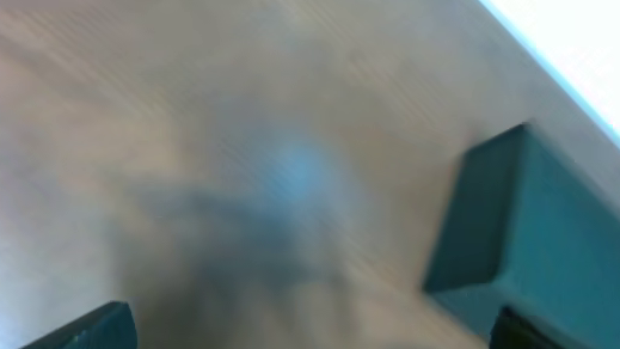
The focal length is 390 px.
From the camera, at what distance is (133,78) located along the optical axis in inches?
10.83

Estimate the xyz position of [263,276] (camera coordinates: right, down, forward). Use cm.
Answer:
(-3.3, 7.2, 27.0)

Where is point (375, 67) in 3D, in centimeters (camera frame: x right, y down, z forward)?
(7.0, -11.3, 41.5)

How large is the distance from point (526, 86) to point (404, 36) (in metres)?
0.241

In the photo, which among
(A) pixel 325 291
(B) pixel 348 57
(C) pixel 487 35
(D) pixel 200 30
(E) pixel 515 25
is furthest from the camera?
(E) pixel 515 25

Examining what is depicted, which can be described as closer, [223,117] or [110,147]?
[110,147]

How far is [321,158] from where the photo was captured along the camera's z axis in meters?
0.334

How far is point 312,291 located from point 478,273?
126 millimetres

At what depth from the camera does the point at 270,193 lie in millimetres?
296

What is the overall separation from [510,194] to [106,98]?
1.028 feet

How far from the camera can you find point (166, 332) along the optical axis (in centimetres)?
22.7

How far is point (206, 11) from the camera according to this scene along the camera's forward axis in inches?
12.95

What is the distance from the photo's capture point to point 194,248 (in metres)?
0.253

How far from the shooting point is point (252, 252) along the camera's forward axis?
27.2 cm

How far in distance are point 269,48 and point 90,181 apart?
190 mm

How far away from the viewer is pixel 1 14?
24.6 centimetres

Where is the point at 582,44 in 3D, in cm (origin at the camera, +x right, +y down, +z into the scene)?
(44.6, -21.2, 63.6)

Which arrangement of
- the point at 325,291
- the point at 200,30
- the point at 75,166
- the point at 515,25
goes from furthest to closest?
the point at 515,25
the point at 200,30
the point at 325,291
the point at 75,166

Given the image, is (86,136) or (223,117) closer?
(86,136)

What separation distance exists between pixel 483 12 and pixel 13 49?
1.951ft

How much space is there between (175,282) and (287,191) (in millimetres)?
107

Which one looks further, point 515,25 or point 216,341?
point 515,25

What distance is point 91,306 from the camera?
0.700 feet
